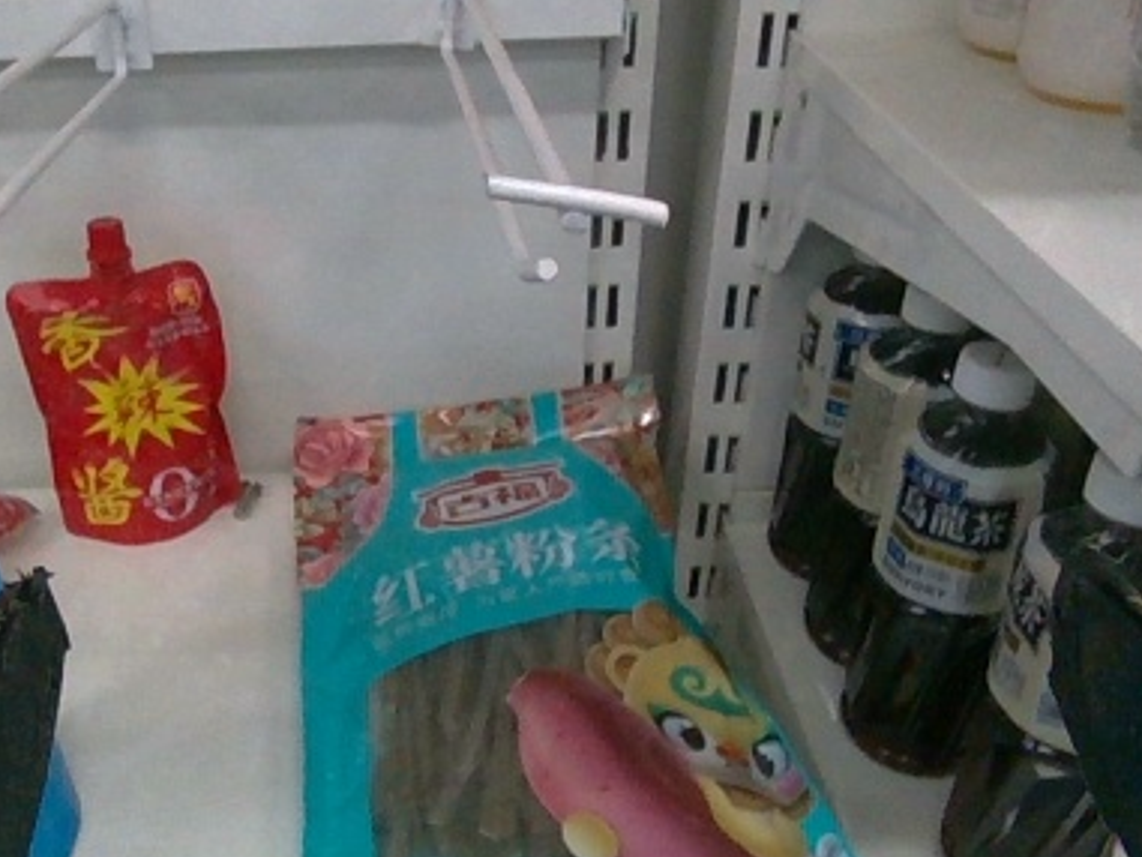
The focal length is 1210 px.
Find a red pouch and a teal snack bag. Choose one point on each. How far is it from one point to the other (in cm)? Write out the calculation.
Red pouch: pixel (124, 346), depth ~ 59.2 cm
Teal snack bag: pixel (576, 840), depth ~ 41.7 cm
Gap in the image plane ~ 26.7 cm
Depth gap = 59.2 - 41.7 = 17.5 cm
Straight-line distance = sqrt(gap in the image plane**2 + depth gap**2) = sqrt(26.7**2 + 17.5**2) = 31.9 cm
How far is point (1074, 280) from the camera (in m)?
0.349
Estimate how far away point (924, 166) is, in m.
0.442
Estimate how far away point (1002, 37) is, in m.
0.535
